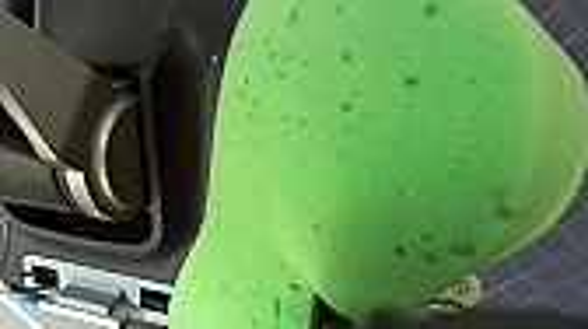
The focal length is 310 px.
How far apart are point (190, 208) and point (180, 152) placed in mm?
60

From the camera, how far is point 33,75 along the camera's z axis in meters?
0.202

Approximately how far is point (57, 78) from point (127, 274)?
9.61 inches

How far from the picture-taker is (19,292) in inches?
15.08

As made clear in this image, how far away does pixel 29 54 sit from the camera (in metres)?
0.199

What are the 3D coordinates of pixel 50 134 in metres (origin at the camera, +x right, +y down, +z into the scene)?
(-0.165, -0.023, 0.213)

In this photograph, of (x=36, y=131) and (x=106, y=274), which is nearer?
(x=36, y=131)

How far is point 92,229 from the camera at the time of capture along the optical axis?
1.139 feet

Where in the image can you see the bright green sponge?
(376, 159)

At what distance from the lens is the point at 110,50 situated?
33.4 cm

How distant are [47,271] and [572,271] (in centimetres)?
88.1

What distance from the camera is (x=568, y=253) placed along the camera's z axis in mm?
572

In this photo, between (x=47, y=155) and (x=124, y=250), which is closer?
(x=47, y=155)

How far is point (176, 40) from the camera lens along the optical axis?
0.282 m

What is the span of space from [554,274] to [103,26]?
851 mm

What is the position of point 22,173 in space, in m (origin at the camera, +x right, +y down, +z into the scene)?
(-0.210, 0.005, 0.242)

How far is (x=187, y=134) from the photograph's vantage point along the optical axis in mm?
289

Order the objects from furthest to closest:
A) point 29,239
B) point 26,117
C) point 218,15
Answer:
1. point 29,239
2. point 218,15
3. point 26,117
